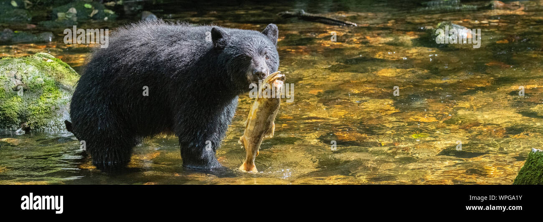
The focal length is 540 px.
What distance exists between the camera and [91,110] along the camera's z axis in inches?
257

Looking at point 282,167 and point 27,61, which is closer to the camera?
point 282,167

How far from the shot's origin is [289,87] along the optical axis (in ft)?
35.0

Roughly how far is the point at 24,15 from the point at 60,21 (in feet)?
7.02

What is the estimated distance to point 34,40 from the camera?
51.2ft

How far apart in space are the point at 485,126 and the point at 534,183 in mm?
3401

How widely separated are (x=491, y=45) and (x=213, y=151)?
938 centimetres

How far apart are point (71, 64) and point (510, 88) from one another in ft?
31.1

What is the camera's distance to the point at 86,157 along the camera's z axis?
732 centimetres

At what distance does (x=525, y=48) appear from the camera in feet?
41.8

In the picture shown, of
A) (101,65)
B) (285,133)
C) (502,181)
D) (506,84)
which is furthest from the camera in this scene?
(506,84)

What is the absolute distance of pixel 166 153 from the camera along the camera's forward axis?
7.53 metres

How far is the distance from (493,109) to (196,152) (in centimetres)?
507

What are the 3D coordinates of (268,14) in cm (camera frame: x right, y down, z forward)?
(-12, -356, 1992)

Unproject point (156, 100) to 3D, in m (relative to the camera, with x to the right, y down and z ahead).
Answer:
(-1.39, -0.12, 6.49)

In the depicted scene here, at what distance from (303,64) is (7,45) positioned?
8447 mm

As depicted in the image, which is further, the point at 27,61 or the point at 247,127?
the point at 27,61

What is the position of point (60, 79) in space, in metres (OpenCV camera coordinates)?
(-3.69, -0.55, 9.39)

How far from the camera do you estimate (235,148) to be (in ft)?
25.0

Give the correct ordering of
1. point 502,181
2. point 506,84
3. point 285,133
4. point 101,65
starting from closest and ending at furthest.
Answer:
point 502,181 < point 101,65 < point 285,133 < point 506,84

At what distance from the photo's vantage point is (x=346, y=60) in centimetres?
1265

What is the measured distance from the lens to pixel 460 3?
68.0ft
